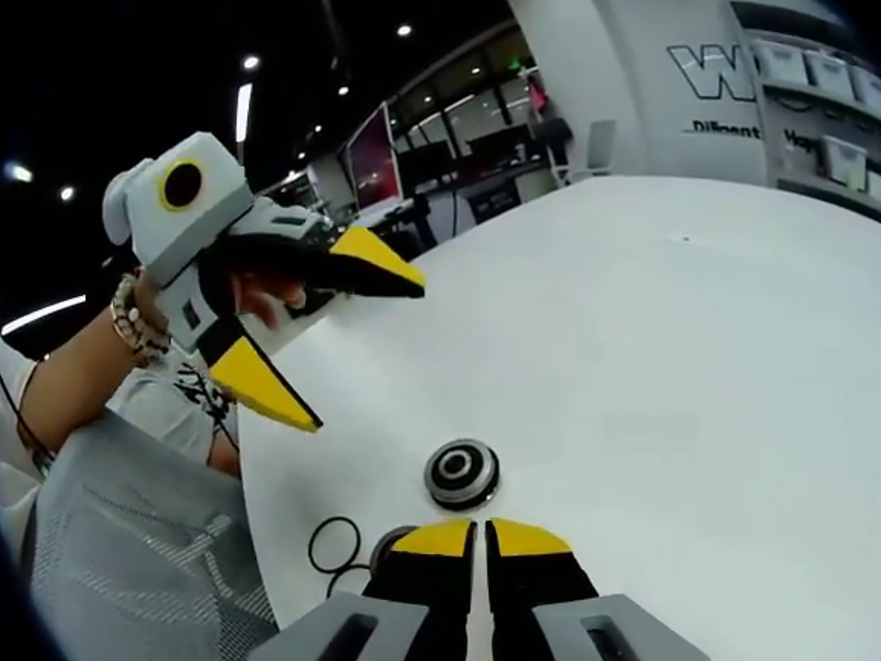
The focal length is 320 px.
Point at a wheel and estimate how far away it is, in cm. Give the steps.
Pixel: (461, 472)
Edges: (427, 492), (497, 457)
Apparent size = √((497 − 427)² + (492 − 457)²) = 78 px
Real size ≈ 4.4 cm
Depth = focal length × real size / apparent size = 320 × 4.4 / 78 = 18.1 cm
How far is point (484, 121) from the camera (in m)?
2.915
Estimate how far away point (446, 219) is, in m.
1.958
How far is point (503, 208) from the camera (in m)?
2.067
